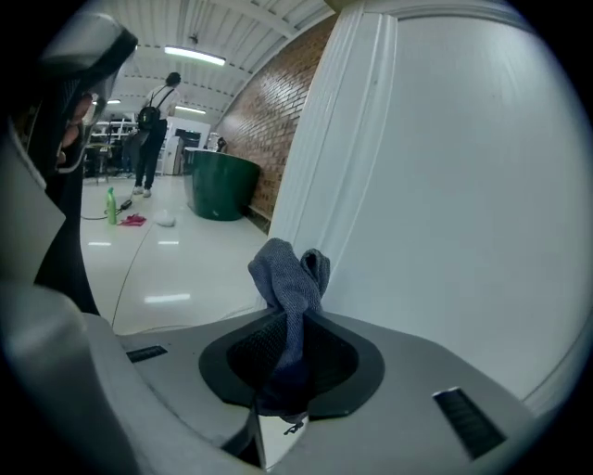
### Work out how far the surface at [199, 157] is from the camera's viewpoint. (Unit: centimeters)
The camera is 87.1 centimeters from the surface at [199, 157].

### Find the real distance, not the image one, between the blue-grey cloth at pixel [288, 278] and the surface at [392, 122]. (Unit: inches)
Close to 5.8 inches.

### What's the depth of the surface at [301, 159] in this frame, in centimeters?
Approximately 14.7 centimeters.

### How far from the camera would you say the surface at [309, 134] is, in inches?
The surface at [309, 134] sits about 5.4 inches away.

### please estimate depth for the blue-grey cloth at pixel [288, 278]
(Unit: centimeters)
It's about 10.8 centimeters away.

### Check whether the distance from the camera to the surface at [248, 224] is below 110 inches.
yes

